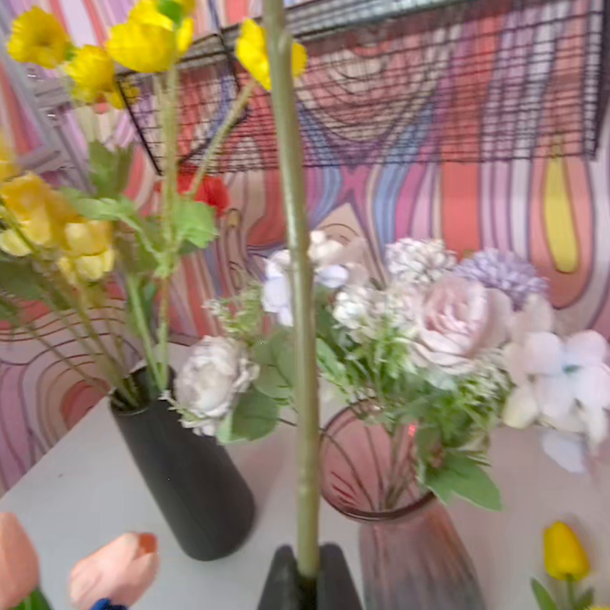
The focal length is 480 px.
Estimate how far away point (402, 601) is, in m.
0.374
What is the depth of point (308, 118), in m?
0.568
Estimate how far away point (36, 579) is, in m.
0.247
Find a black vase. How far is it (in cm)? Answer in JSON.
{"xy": [192, 477], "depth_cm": 50.0}
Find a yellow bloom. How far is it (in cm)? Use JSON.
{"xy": [40, 43], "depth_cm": 51.0}
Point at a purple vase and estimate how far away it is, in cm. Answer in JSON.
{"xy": [420, 587], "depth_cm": 36.6}
